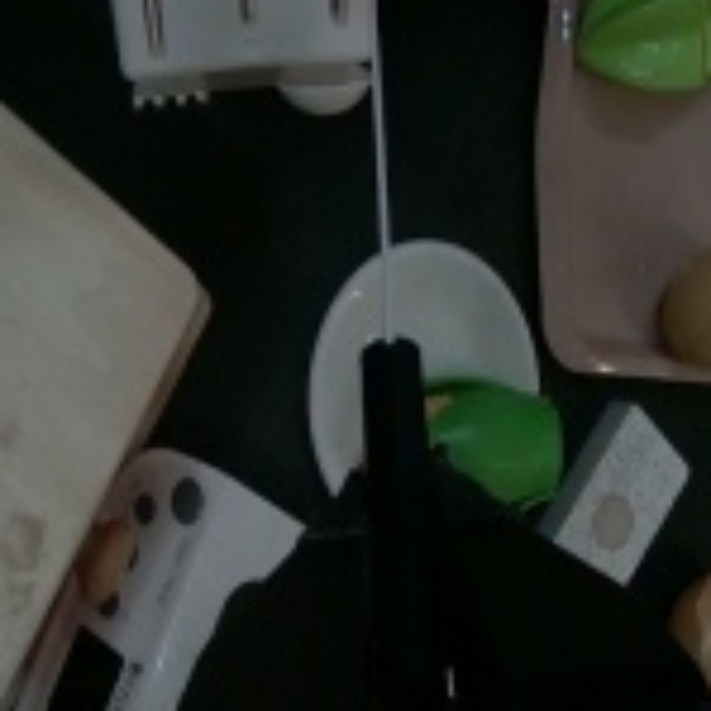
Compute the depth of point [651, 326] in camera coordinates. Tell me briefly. 345 millimeters or so.
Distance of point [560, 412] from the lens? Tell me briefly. About 339 millimeters.
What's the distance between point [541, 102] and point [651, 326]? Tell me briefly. 94 millimeters or so.
